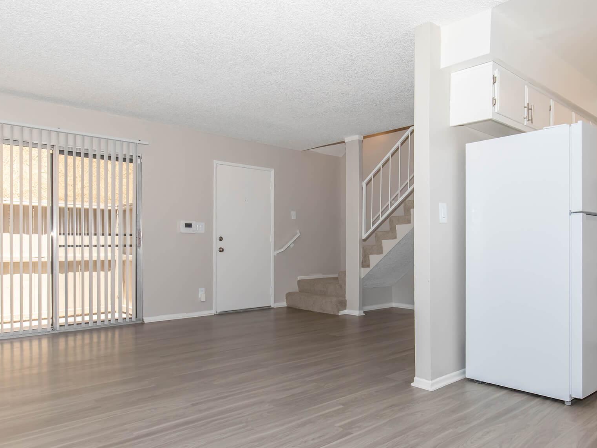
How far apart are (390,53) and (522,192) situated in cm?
158

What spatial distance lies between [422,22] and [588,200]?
62.8 inches

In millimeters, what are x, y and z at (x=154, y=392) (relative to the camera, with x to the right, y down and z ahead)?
(-937, 1109, 3089)

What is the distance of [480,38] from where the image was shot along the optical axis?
299 centimetres

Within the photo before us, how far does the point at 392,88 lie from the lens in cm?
452

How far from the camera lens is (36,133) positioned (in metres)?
5.16

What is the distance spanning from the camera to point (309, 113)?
5377mm

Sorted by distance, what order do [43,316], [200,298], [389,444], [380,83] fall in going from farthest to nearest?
1. [200,298]
2. [43,316]
3. [380,83]
4. [389,444]

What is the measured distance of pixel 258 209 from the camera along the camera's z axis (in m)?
6.91

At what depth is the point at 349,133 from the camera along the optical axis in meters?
6.36

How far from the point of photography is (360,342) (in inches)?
178

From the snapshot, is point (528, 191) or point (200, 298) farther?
point (200, 298)

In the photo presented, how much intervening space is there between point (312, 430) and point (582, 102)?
3.74 m

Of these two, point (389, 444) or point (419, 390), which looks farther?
point (419, 390)

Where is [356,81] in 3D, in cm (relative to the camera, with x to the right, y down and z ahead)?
(55, -133, 434)

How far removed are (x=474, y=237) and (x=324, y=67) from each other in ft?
6.45

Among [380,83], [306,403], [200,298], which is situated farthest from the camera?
[200,298]

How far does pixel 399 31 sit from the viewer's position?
3299 mm

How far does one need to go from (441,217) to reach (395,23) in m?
1.36

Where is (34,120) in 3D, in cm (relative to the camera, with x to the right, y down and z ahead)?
(-275, -107, 512)

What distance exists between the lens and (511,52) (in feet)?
10.4

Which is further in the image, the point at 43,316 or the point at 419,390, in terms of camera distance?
the point at 43,316

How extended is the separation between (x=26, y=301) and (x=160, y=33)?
329 cm
